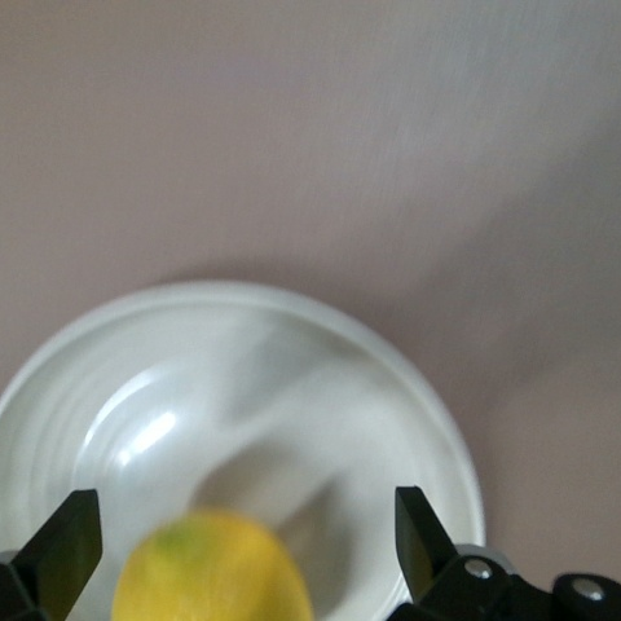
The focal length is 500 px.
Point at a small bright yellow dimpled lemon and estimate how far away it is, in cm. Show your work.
Position in the image: (214, 566)
Endpoints: (126, 565), (296, 565)
Size in the image = 296 - 126 = 170 px
Actual size ≈ 6.3 cm
Distance = focal length · actual size / size in the image = 500 · 6.3 / 170 = 18.5 cm
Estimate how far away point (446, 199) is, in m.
0.192
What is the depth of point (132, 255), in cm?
20.6
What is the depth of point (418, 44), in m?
0.185
